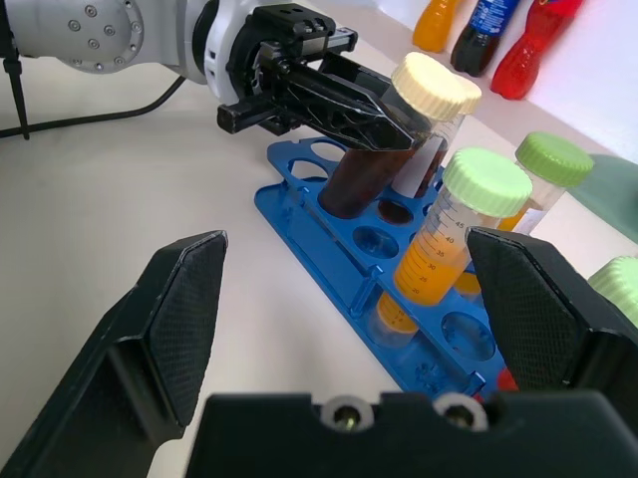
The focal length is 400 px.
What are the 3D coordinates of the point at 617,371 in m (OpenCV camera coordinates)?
(0.047, 0.021, 0.060)

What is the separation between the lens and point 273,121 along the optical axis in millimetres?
229

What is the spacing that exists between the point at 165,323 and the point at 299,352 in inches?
6.08

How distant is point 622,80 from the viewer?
50.8 cm

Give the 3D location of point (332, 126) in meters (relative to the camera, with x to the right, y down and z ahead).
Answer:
(0.010, -0.058, 0.202)

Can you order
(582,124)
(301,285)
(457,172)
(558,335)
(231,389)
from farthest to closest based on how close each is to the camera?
(582,124) > (301,285) > (231,389) > (457,172) > (558,335)

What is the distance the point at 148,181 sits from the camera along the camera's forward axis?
10.86 inches

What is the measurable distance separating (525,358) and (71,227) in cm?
24.7

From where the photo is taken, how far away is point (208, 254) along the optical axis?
9.0cm

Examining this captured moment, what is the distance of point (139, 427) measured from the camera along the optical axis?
6.5cm

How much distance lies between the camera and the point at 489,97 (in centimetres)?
60.6

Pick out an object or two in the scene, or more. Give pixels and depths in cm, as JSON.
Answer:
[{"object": "blue rack", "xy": [329, 249], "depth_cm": 24.1}]

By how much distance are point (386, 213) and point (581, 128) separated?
487 mm

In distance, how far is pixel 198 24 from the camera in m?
0.218

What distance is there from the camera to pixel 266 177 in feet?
1.031

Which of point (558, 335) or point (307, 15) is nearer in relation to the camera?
point (558, 335)

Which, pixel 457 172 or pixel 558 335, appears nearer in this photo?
pixel 558 335

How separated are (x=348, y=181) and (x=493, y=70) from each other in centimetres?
55.3
